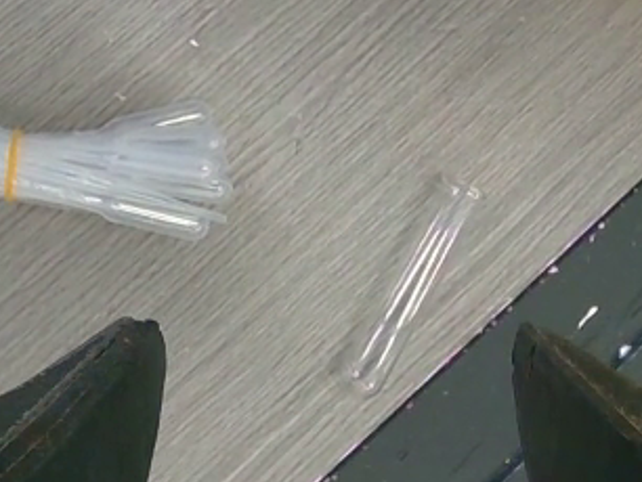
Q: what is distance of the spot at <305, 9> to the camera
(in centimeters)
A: 33 centimeters
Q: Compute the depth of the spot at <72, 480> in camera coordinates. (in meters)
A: 0.10 meters
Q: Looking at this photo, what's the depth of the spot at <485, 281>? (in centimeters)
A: 36 centimeters
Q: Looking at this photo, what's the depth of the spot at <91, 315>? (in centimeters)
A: 32 centimeters
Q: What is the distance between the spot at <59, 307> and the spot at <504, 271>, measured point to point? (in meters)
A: 0.19 meters
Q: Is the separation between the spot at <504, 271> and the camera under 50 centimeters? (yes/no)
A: yes
